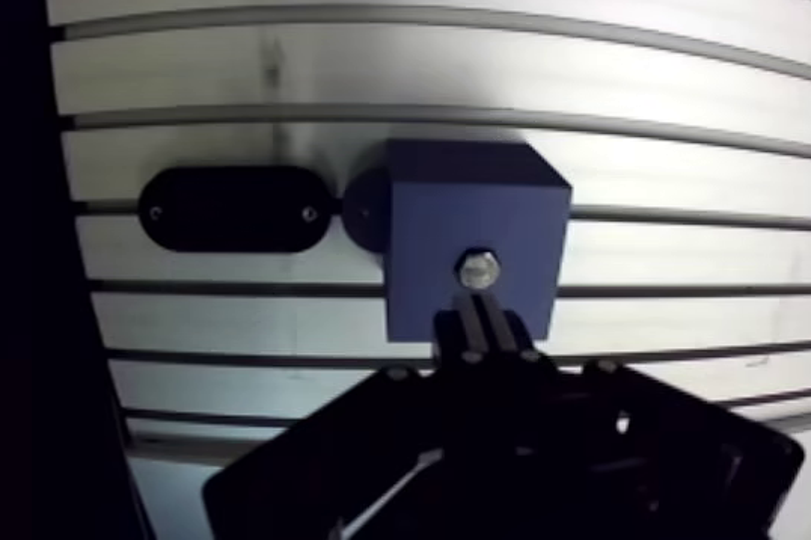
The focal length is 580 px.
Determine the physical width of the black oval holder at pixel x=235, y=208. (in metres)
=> 0.04 m.
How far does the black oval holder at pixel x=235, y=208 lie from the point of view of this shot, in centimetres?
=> 29 cm.
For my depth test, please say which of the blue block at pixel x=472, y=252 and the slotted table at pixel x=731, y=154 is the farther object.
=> The slotted table.
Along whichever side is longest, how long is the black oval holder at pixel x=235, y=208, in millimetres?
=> 108 mm.
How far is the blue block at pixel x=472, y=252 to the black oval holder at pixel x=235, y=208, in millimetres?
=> 125 mm.
